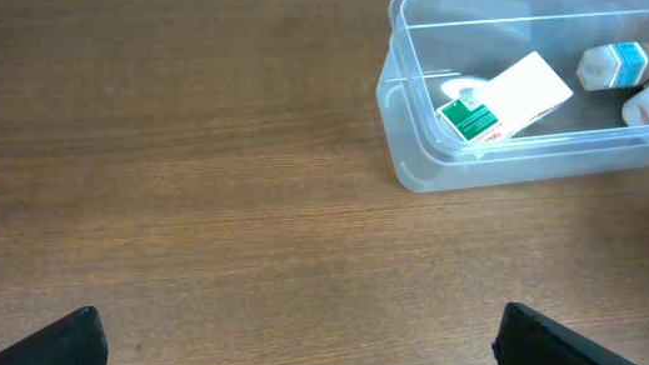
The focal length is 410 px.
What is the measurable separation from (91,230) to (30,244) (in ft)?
0.143

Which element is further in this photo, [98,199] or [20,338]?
[98,199]

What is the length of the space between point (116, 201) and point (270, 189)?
12.0cm

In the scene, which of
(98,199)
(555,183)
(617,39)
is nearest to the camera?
(98,199)

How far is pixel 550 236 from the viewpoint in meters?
0.342

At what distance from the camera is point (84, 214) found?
0.982 feet

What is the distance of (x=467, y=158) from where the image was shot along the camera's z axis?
0.910 feet

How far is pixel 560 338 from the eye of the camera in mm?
77

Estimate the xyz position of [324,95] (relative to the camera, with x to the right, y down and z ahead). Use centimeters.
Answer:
(-0.1, -7.9, 36.8)

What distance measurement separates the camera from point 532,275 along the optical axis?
0.327m

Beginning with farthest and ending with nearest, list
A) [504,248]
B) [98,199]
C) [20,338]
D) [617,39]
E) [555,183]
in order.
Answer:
[617,39] > [555,183] > [504,248] > [98,199] > [20,338]

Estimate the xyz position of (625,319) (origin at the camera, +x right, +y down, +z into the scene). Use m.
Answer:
(0.233, 0.106, 0.323)

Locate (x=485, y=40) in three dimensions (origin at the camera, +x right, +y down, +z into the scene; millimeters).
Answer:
(139, -123, 358)

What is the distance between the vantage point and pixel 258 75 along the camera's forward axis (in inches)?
14.49

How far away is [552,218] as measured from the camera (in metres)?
0.349

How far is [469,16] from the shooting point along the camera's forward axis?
0.328 meters

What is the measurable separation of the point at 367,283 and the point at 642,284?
0.738 ft

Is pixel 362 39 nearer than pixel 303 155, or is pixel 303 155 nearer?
pixel 303 155

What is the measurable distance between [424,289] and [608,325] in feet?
0.475

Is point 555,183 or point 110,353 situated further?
point 555,183

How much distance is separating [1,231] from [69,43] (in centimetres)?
17.9

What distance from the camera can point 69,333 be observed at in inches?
3.09

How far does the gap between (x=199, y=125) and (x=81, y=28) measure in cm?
15.5
